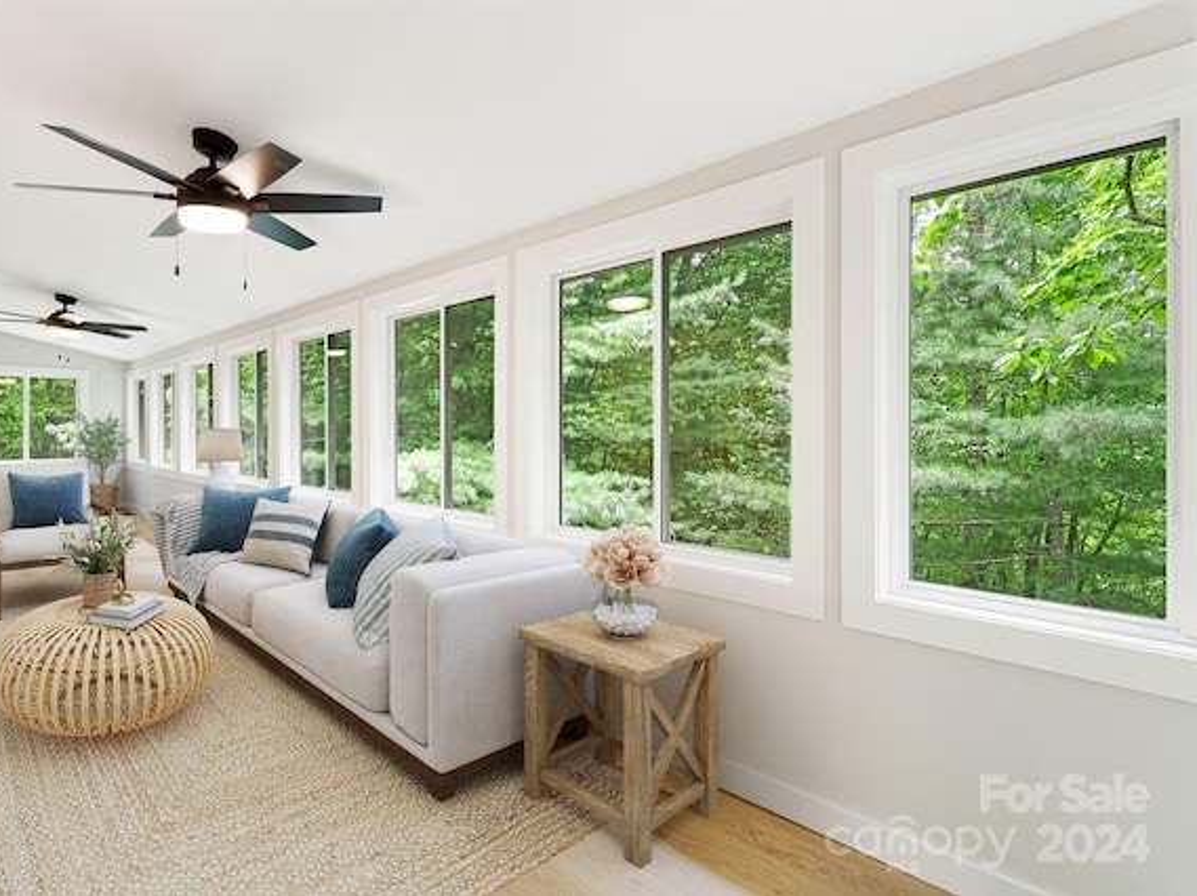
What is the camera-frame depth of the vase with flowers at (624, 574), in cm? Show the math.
Edges: (624, 524), (624, 637)
Actual size across the line of sight: about 39.6 cm
Size in the image = 637 - 524 = 113 px
Focal length: about 650 px
Distance from the camera = focal length * actual size / size in the image = 650 * 39.6 / 113 = 227.8 cm
